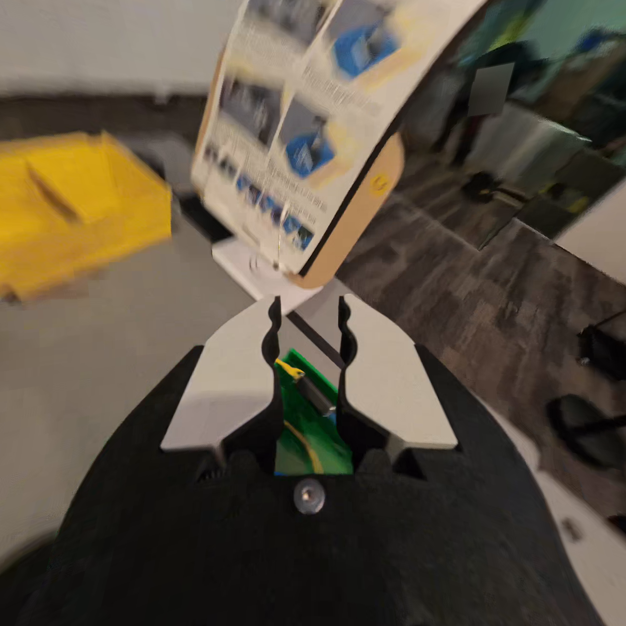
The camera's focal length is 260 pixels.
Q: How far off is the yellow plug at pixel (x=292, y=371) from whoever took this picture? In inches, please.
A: about 14.0 inches
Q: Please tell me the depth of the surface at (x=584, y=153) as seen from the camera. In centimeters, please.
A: about 260.9 centimeters
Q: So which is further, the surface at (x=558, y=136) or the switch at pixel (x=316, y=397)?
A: the surface at (x=558, y=136)
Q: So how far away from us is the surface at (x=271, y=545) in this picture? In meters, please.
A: about 0.044 meters
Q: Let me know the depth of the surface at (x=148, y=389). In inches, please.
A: about 15.4 inches
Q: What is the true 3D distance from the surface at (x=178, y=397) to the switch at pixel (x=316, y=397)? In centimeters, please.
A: about 26.7 centimeters
